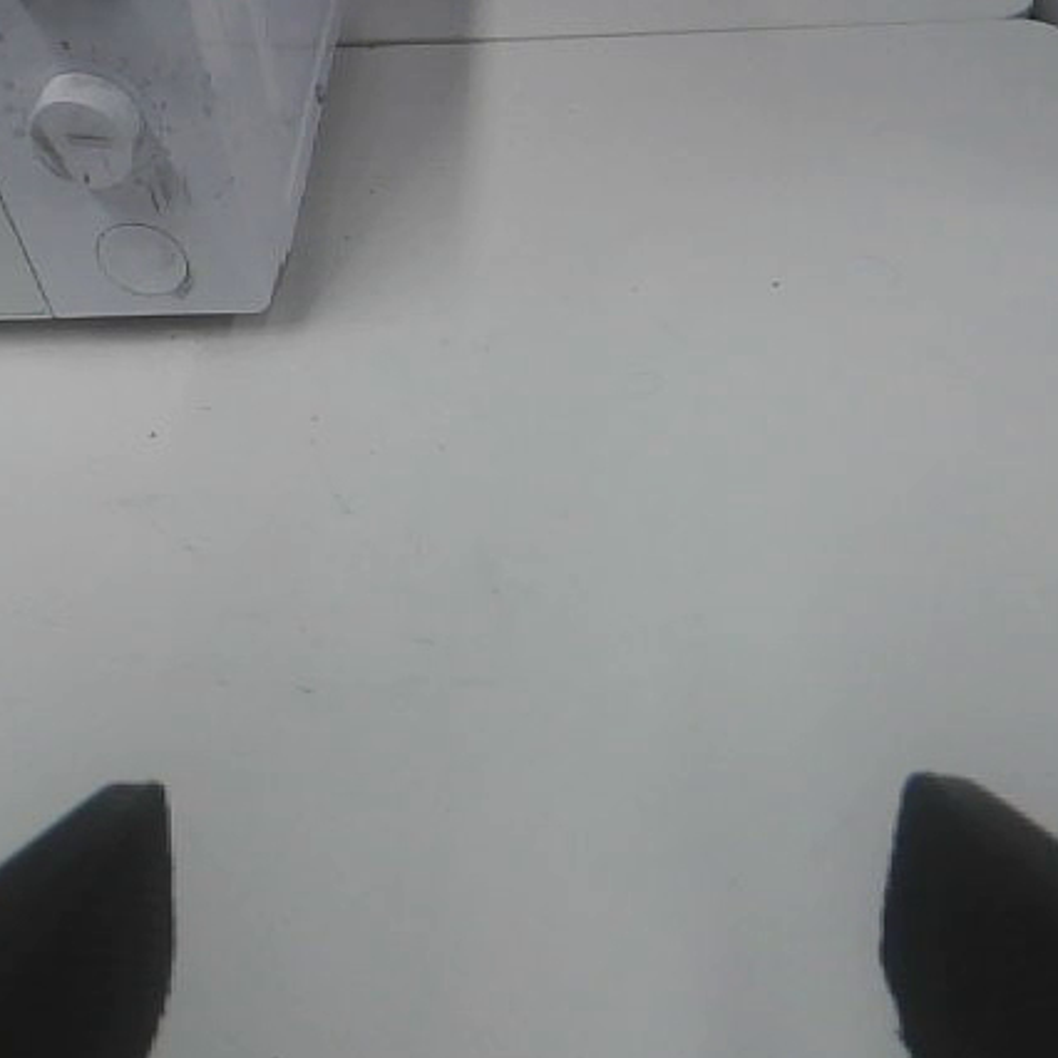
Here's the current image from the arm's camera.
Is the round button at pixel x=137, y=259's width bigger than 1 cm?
yes
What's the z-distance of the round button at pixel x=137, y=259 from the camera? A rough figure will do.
approx. 20 in
